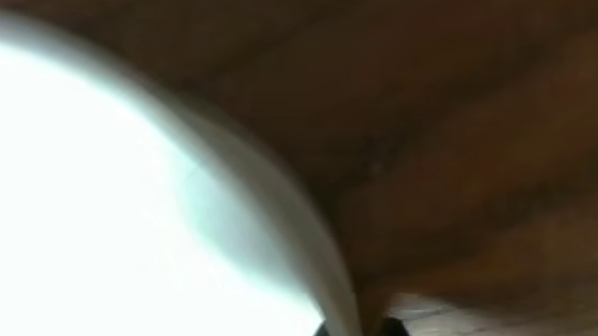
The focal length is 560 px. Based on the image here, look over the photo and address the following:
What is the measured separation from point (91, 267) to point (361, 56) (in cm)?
7.3

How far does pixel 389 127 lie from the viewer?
0.105 m

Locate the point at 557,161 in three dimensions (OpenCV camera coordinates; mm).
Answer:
(47, -1, 98)

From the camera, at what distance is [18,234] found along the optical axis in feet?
0.424

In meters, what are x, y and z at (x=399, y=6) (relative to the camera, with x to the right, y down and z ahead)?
(0.019, -0.030, 0.101)

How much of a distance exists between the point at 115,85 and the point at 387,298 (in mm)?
70

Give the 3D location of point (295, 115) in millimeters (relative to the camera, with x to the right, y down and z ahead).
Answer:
(0, -10, 110)

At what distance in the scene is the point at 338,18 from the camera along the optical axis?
0.104 meters

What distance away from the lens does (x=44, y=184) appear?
124 millimetres

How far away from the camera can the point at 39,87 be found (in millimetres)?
120

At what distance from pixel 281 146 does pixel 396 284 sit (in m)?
0.036

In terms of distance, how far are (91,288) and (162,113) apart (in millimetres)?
43

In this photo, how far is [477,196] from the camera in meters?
0.103

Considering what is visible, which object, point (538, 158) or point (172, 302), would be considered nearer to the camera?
point (538, 158)

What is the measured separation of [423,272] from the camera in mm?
108

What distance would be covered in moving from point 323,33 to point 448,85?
0.083ft

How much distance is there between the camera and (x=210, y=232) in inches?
4.59

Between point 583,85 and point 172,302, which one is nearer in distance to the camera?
point 583,85

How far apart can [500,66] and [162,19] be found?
0.066 meters

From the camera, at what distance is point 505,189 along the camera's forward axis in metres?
0.101

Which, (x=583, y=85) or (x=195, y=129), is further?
(x=195, y=129)
